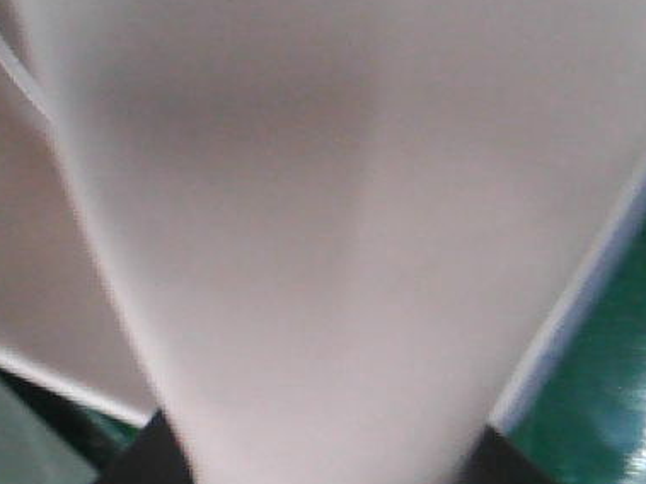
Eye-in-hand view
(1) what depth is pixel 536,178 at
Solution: About 11.8cm.
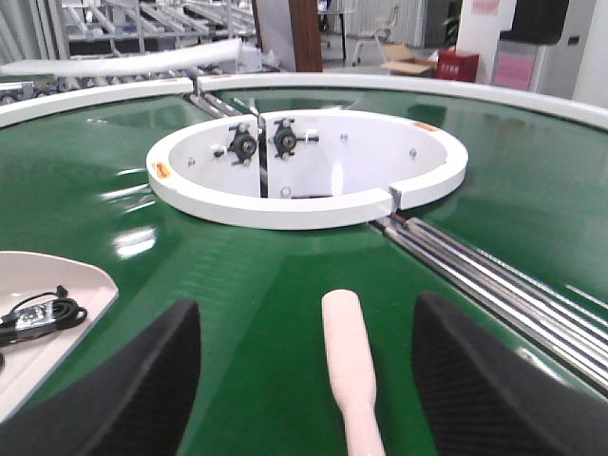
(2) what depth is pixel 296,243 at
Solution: About 68.8cm.
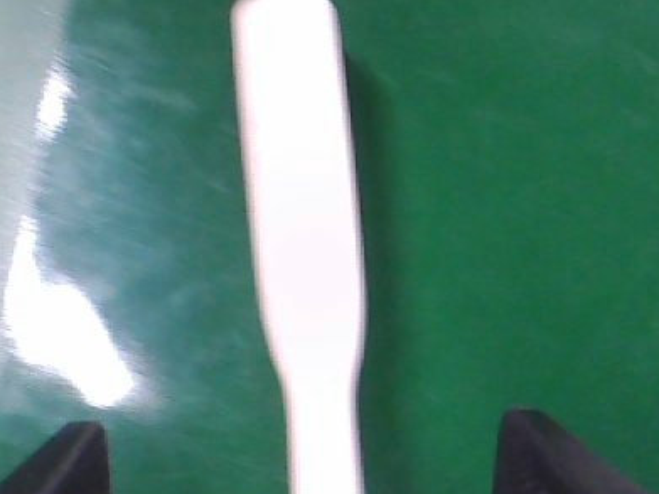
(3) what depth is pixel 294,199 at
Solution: About 30.6cm.
